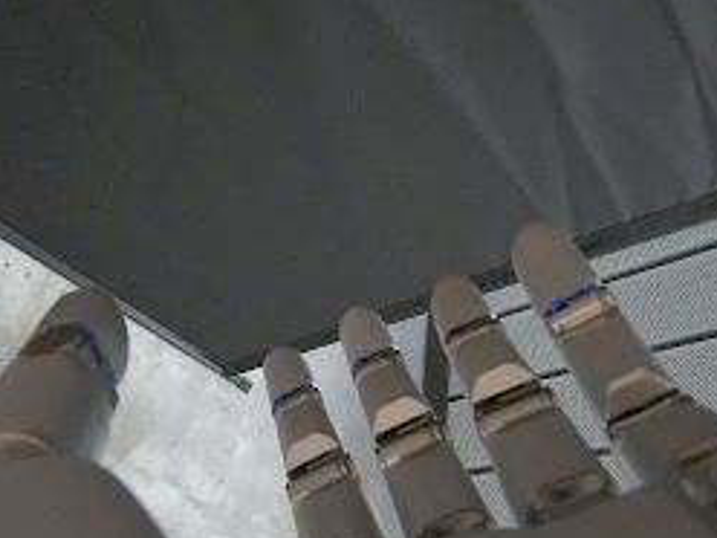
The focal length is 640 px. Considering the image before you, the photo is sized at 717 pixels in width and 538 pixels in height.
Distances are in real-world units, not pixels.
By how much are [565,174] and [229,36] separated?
333mm

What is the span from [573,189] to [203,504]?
0.80 meters

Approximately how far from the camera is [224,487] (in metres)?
1.15

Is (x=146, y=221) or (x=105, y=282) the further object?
(x=105, y=282)

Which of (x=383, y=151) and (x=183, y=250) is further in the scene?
(x=183, y=250)

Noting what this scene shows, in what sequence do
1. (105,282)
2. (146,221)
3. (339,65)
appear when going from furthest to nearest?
1. (105,282)
2. (146,221)
3. (339,65)

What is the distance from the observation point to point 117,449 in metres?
0.99

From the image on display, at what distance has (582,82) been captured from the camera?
0.59m

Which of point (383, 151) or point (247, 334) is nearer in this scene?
point (383, 151)

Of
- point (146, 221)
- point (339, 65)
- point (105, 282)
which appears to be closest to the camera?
point (339, 65)

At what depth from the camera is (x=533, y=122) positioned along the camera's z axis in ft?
2.04

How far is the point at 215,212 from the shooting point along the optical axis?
0.77m

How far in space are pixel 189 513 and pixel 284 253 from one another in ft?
1.76

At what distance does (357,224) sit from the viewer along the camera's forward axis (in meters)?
0.75

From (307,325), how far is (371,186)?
27.5cm

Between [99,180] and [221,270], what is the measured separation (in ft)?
0.60

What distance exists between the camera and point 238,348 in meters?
0.99

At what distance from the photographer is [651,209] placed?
26.81 inches

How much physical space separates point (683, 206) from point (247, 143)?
0.43 metres

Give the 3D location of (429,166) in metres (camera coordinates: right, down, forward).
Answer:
(0.065, -0.088, 0.673)

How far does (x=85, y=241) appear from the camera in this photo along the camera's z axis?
33.11 inches

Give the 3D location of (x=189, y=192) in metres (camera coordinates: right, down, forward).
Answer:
(-0.198, -0.079, 0.744)

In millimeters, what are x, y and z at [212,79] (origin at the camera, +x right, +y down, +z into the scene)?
(-141, -160, 627)
